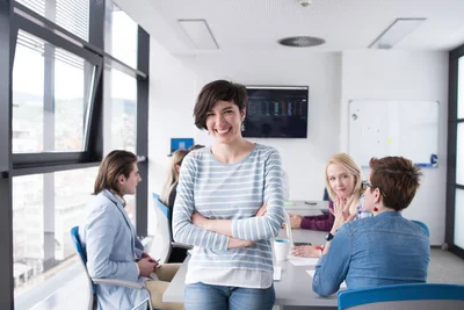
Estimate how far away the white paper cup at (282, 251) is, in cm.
231.4
